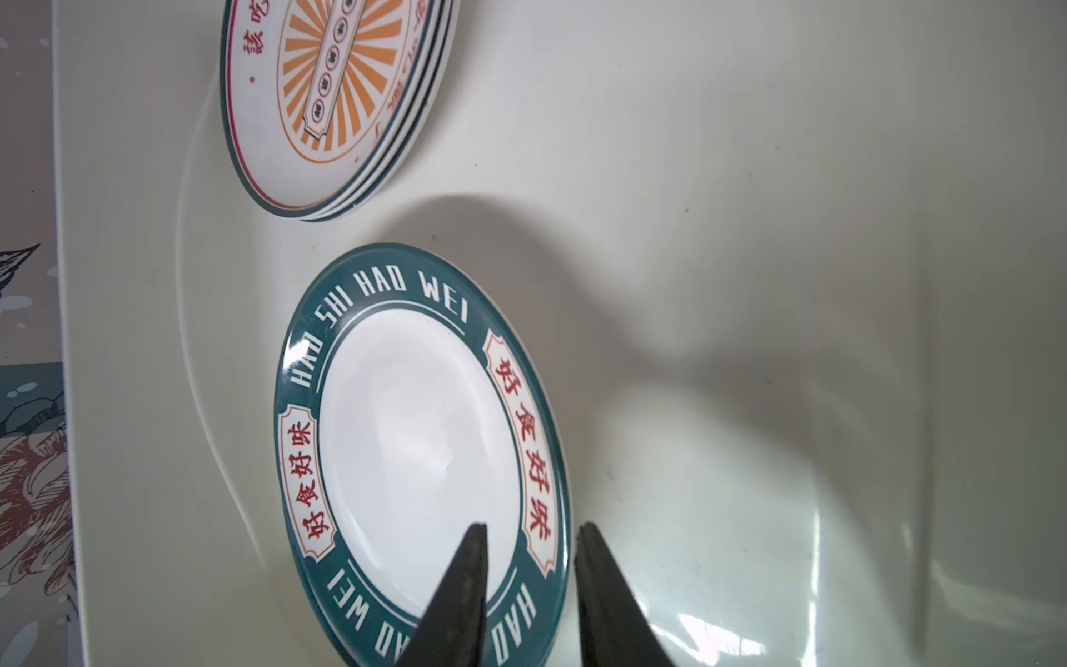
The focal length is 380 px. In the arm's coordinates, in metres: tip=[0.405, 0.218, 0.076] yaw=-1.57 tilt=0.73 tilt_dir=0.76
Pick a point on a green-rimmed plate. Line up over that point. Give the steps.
Green-rimmed plate: at (417, 443)
Spot straight below the gripper: (573, 502)
Error right in the picture ≈ -0.084 m
Error up in the picture ≈ 0.004 m
Picture right, in the arm's axes = (cos(yaw), sin(yaw)) = (cos(-1.57), sin(-1.57)) = (0.001, -1.000)
Picture up, in the arm's axes = (-sin(yaw), cos(yaw)) = (1.000, 0.001)
Move = error right × picture right + error up × picture up = -0.084 × (0.001, -1.000) + 0.004 × (1.000, 0.001) = (0.004, 0.084) m
New position = tip + move = (0.405, 0.218) + (0.004, 0.084) = (0.409, 0.302) m
Distance to move = √(0.004² + 0.084²) = 0.084 m
Lined up before the move (within 0.02 m)? 0.084 ≥ 0.02, so no
